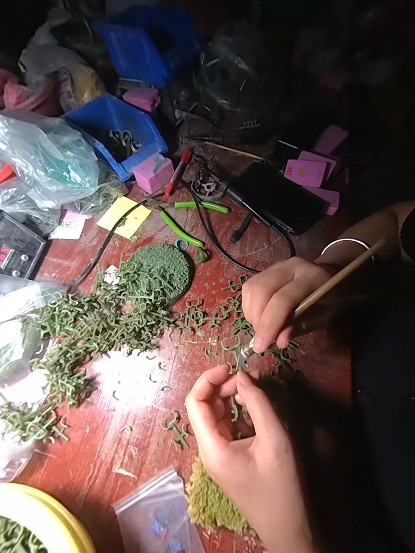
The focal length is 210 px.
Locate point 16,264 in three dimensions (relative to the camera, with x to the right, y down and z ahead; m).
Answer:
(-0.286, -0.018, 0.317)

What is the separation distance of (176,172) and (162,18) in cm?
32.1

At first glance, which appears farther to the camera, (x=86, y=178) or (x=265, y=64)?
(x=265, y=64)

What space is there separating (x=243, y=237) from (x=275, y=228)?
0.057 m

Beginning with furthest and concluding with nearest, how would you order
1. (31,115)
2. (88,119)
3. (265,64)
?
(265,64), (88,119), (31,115)

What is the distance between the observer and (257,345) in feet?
0.587

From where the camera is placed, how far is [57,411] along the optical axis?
0.865ft

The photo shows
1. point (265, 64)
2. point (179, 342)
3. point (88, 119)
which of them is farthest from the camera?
point (265, 64)

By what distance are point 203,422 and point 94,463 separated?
174mm

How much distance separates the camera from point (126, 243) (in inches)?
14.87

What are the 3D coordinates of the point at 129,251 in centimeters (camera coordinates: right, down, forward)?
(-13.7, -4.4, 37.1)

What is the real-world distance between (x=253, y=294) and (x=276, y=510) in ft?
0.493

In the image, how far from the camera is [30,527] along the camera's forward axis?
0.165 m

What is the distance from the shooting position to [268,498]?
145 millimetres

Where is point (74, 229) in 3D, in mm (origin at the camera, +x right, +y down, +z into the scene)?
(-245, -87, 392)

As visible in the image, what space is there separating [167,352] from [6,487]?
0.587 feet

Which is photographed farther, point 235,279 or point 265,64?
point 265,64

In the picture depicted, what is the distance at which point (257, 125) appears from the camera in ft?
1.684

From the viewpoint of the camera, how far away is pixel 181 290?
32.0cm

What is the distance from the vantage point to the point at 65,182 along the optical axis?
0.342m

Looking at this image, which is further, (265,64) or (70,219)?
(265,64)

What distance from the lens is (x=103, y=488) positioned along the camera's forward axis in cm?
23.5

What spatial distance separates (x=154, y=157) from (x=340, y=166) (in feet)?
1.199
